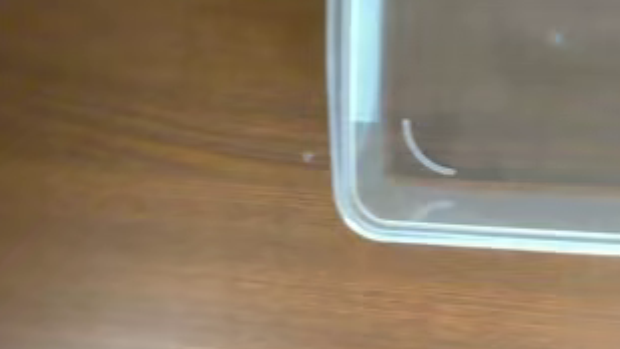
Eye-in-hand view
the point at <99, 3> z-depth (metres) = 0.37
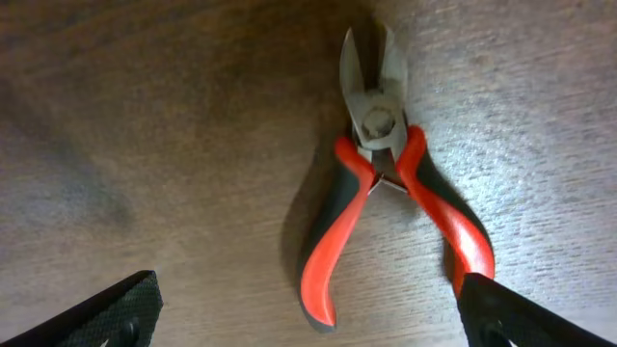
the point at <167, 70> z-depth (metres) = 0.08
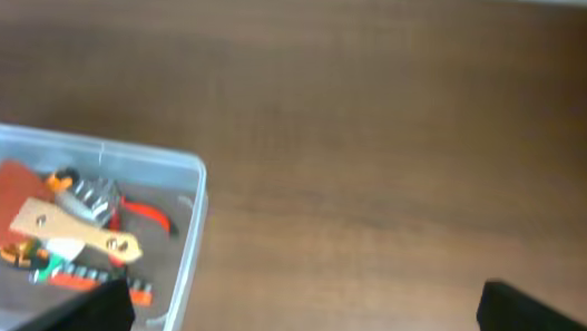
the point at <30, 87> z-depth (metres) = 0.49
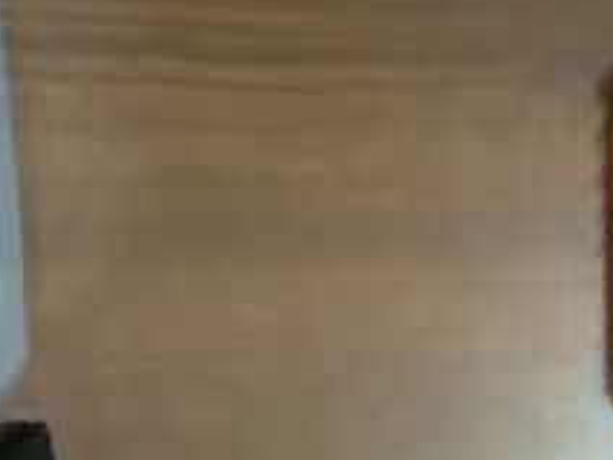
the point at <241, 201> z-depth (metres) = 0.35
